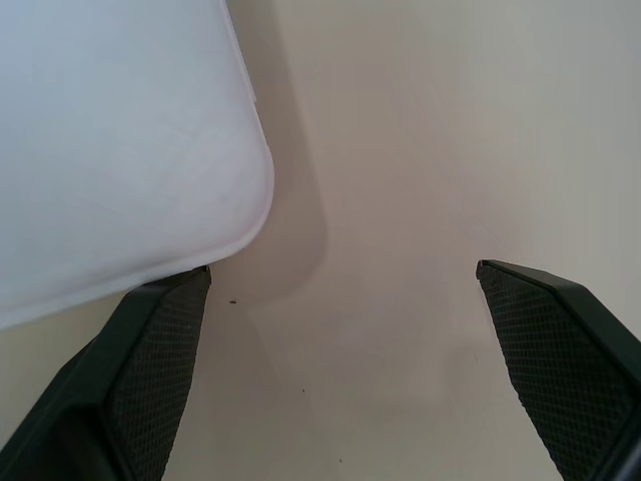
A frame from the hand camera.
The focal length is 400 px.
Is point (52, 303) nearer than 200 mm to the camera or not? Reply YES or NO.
YES
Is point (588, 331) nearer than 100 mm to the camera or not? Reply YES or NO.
YES
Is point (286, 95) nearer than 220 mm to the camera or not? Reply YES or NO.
YES
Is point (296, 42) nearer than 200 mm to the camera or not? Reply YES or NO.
YES
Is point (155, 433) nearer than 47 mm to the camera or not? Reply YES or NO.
NO
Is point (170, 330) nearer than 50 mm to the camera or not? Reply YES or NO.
NO
